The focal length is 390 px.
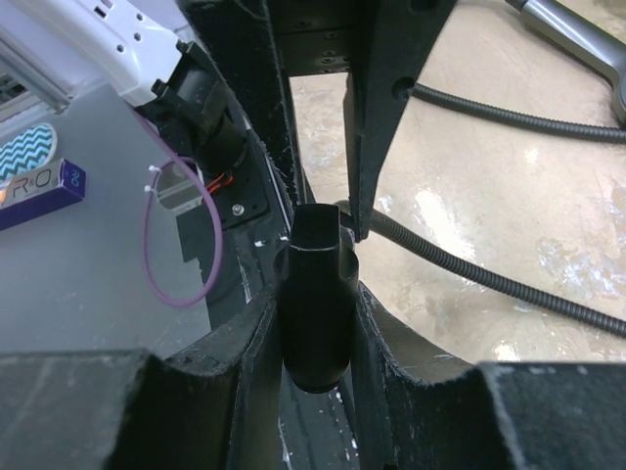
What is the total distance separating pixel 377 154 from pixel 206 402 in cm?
11.8

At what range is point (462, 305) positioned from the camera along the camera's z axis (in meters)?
0.351

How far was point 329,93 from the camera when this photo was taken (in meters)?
0.488

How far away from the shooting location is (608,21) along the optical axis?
41.7 centimetres

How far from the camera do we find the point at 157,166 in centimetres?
51.4

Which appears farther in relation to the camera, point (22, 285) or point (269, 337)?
point (22, 285)

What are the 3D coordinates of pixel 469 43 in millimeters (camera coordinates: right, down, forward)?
(178, -237, 457)

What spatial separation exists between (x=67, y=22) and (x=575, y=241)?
460 millimetres

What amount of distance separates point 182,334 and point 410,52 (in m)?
0.376

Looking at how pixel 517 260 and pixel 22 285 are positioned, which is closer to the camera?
pixel 517 260

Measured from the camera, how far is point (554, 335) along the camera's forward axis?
321 mm

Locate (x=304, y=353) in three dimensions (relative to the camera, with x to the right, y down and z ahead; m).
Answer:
(-0.005, 0.035, 0.119)

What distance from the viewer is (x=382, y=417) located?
0.215 ft

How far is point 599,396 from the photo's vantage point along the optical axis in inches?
1.24

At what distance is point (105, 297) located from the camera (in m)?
0.456

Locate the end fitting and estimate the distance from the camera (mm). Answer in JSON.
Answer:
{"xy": [318, 284], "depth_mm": 103}

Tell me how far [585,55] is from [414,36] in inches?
15.60

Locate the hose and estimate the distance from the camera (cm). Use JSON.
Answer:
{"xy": [489, 279], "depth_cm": 32.2}

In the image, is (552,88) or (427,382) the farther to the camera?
(552,88)
